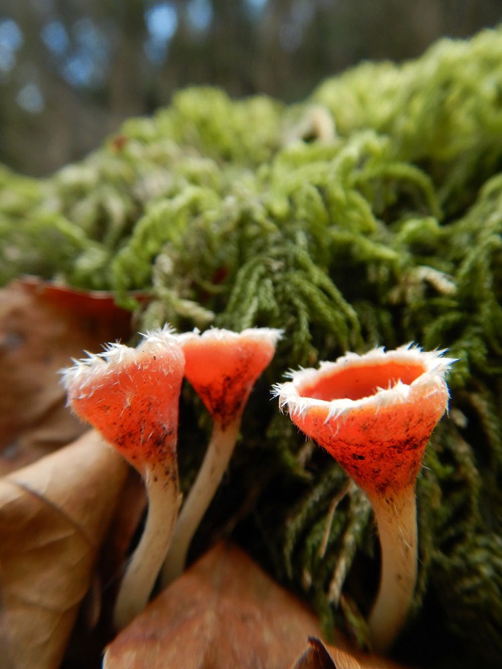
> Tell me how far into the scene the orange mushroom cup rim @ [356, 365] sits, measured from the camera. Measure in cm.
2.7 centimeters.
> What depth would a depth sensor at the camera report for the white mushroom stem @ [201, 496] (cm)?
3.2 centimeters.
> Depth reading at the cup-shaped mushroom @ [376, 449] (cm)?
2.3 centimeters.
